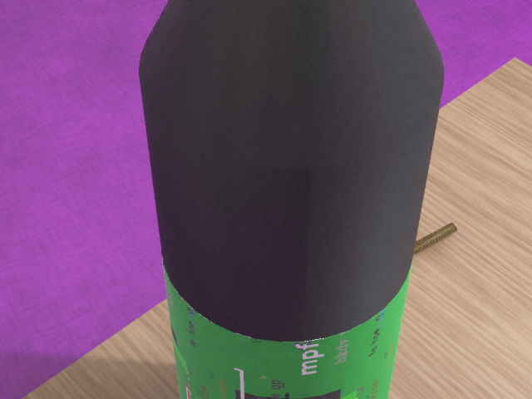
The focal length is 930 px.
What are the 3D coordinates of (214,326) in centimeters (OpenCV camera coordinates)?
(-1.7, 4.1, 30.1)

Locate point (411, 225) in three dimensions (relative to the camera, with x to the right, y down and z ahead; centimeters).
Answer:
(4.5, 0.8, 28.7)

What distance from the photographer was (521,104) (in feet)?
2.000

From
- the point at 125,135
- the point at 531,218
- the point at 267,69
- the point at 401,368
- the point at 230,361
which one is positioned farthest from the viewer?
the point at 125,135

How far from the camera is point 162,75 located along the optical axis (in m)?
0.250

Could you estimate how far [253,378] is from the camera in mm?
313

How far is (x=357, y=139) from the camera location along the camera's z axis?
0.239 m

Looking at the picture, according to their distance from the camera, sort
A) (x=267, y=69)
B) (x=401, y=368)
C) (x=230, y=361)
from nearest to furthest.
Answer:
(x=267, y=69)
(x=230, y=361)
(x=401, y=368)

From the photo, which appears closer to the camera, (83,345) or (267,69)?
(267,69)

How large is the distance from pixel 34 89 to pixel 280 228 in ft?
1.340

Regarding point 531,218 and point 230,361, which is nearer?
point 230,361

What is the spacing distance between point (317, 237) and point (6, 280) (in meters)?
0.299

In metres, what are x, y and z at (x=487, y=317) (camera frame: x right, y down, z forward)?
(0.117, 0.063, 0.492)

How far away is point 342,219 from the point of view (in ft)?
0.840

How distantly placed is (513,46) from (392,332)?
38.5cm

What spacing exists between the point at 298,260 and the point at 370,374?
8.2cm

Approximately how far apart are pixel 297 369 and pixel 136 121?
326mm

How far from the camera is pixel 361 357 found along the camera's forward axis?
315mm

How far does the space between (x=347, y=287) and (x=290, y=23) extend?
0.089 meters

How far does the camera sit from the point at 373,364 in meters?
0.326

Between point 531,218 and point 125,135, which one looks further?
point 125,135

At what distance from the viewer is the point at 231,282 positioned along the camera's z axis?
0.279 m

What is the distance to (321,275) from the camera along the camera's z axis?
0.272 meters
